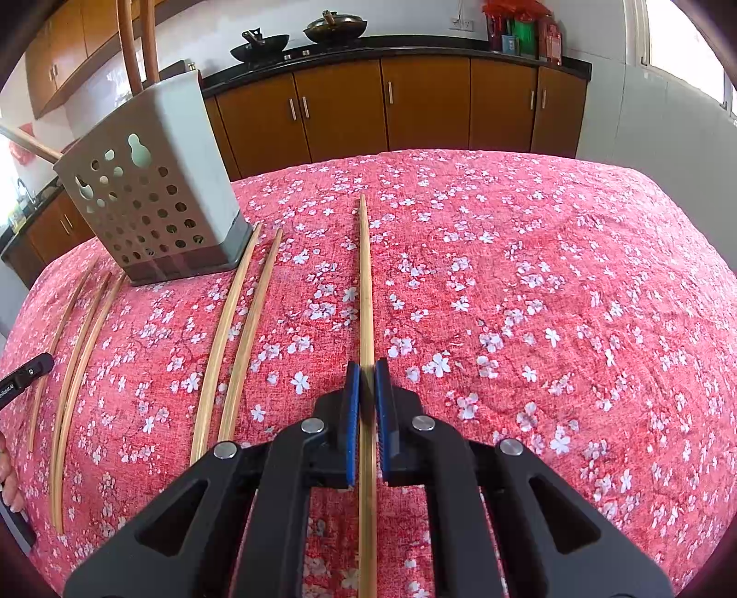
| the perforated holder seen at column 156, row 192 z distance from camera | 13.5 centimetres. |
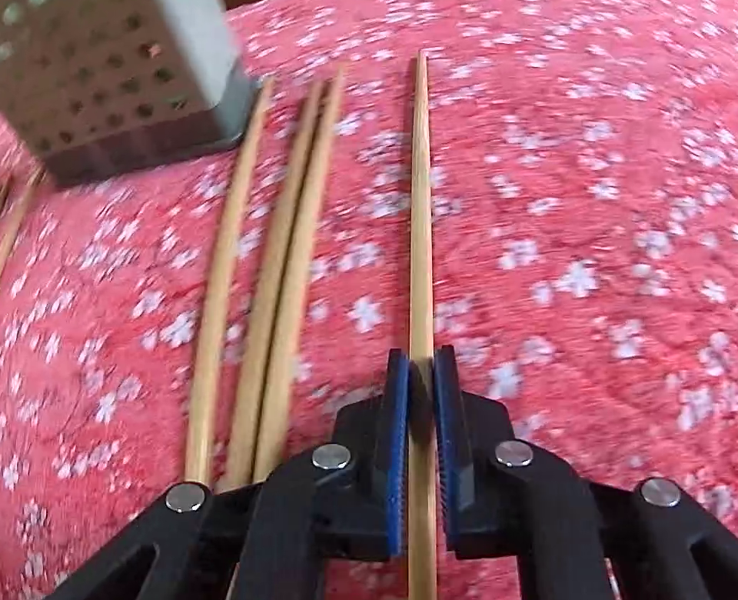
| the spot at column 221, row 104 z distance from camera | 18.7 centimetres. |
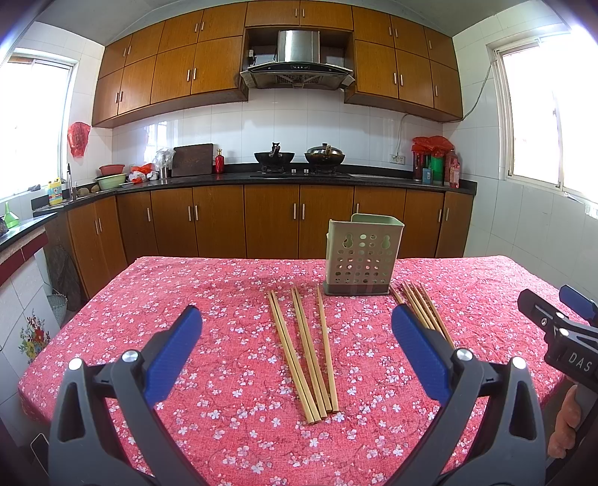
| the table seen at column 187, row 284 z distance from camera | 41.9 centimetres. |
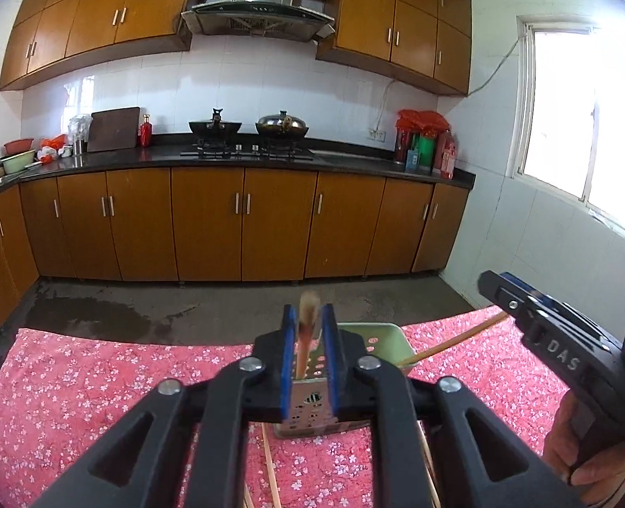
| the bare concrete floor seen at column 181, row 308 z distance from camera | 129.3 centimetres. |
